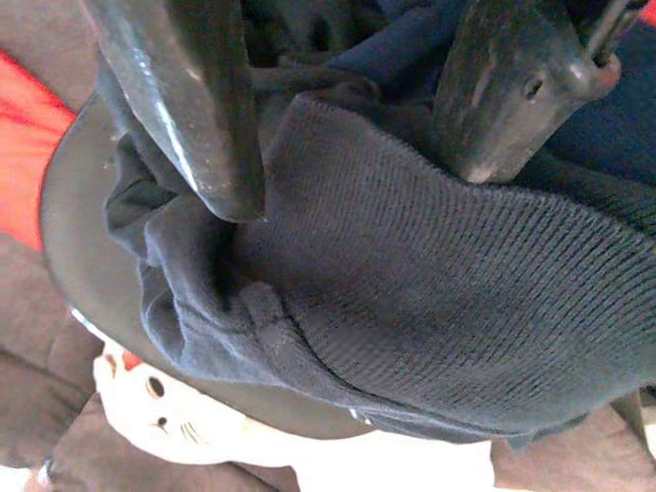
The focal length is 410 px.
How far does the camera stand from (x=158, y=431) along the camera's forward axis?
59.3 cm

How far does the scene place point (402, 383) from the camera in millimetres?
94

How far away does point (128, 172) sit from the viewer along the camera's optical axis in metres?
0.156

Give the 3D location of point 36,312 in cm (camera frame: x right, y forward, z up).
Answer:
(-50.4, 69.3, -10.8)

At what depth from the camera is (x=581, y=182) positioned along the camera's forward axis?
3.27 inches

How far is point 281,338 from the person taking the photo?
0.099 metres

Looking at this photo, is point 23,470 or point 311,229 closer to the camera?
point 311,229

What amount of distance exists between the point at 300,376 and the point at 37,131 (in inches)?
24.50

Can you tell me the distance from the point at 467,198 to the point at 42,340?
32.05 inches

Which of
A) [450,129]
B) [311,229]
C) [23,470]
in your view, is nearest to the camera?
[450,129]

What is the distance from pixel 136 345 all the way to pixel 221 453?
1.139 feet

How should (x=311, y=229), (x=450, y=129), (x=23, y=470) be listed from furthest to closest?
(x=23, y=470), (x=311, y=229), (x=450, y=129)

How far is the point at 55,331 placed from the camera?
700 mm

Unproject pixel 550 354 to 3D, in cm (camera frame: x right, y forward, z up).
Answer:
(5.0, 9.0, -2.3)

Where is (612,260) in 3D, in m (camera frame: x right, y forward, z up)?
(0.057, 0.081, -0.002)

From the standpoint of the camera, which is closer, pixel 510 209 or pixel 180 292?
pixel 510 209

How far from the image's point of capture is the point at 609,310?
8.3 cm

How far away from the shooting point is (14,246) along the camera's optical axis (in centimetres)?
68.1

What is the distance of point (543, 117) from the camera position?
6.4 centimetres

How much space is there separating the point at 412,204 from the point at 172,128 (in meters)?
0.053

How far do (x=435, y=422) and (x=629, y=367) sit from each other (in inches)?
1.79

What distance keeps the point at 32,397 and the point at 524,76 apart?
0.794 meters
